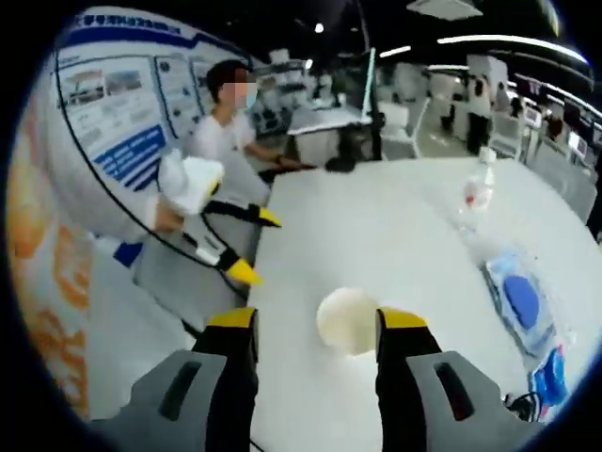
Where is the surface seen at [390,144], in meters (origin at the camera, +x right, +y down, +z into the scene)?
(0.612, -0.586, 1.400)

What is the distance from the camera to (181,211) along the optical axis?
0.20 metres

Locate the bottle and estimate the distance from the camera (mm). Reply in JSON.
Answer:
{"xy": [478, 193], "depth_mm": 265}

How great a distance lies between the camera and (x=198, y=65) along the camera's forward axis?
5.857 ft

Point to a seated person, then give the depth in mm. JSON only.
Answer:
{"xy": [226, 122], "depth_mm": 783}

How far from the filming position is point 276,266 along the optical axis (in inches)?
13.43

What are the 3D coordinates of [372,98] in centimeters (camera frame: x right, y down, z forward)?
(22.4, -44.9, 61.9)

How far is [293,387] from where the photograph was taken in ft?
0.58

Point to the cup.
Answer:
(348, 320)

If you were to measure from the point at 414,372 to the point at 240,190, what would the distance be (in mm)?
496

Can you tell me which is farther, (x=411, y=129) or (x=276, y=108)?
(x=276, y=108)

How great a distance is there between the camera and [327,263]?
0.33 m

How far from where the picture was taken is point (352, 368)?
19.0 cm

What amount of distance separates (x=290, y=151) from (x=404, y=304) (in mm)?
2899

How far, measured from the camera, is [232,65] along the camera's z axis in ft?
1.98

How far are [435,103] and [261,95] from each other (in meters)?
3.73

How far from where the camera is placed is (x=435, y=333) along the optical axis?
200 mm

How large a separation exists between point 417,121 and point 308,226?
141.5 centimetres

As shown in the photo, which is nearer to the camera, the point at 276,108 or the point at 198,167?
the point at 198,167

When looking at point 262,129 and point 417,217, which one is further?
point 262,129
